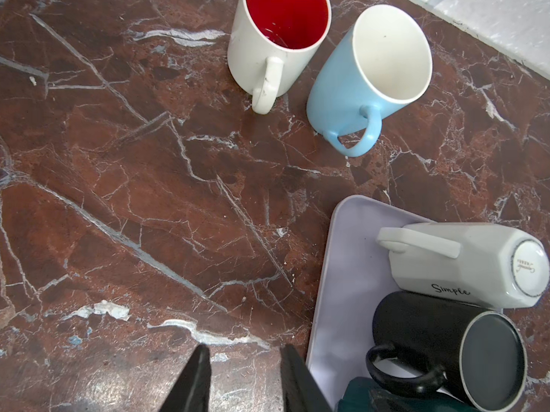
Would a finger opening of 6 inches be wide enough for the light blue mug at (376, 72)? Answer: yes
To bring the light blue mug at (376, 72) to the white mug at (481, 264), is the motion to the right or to the left in the image? Answer: right
In terms of the image's left and right, which way does the handle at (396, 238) go to reach the white mug at (481, 264)? Answer: right
